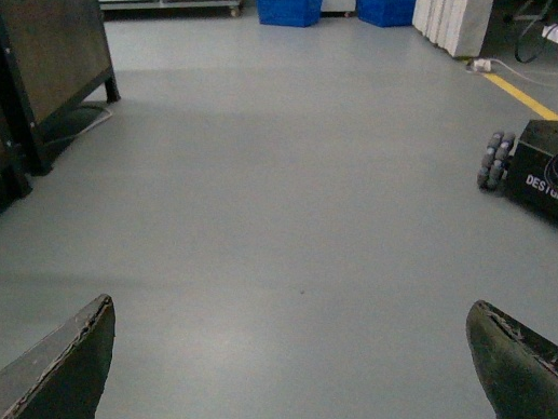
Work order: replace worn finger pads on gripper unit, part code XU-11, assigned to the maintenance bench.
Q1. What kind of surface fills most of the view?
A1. A smooth grey floor

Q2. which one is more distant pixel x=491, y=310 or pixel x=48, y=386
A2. pixel x=491, y=310

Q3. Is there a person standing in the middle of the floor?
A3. No, nobody is standing there.

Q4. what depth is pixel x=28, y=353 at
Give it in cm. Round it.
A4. 7

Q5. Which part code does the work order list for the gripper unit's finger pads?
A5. The work order lists part code XU-11.

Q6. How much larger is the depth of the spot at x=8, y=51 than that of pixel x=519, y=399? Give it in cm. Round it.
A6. 96

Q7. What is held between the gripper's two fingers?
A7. Nothing

